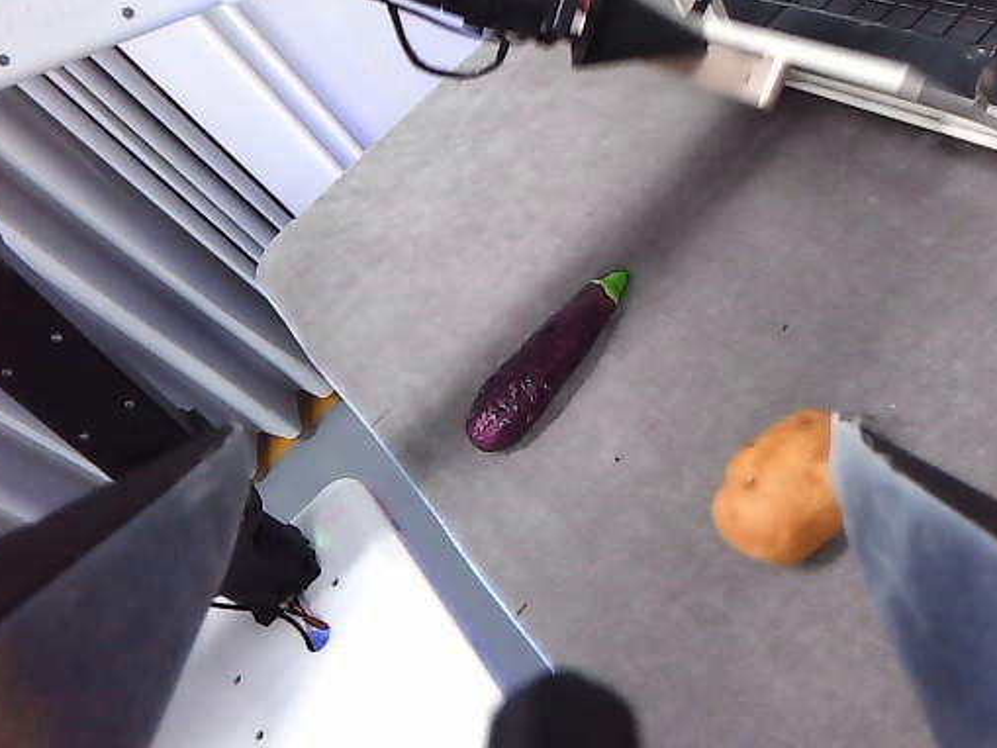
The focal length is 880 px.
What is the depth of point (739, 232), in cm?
64.9
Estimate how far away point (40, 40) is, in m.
0.397
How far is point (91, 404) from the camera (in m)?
0.505
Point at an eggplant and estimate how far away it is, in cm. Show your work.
Pixel: (545, 367)
Endpoints: (473, 445), (627, 273)
Size in the image = √((627 − 473)² + (445 − 273)²) = 231 px
True size ≈ 17.2 cm
Depth = focal length × true size / size in the image = 880 × 17.2 / 231 = 65.5 cm
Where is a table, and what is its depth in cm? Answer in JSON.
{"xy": [751, 269], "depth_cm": 62.5}
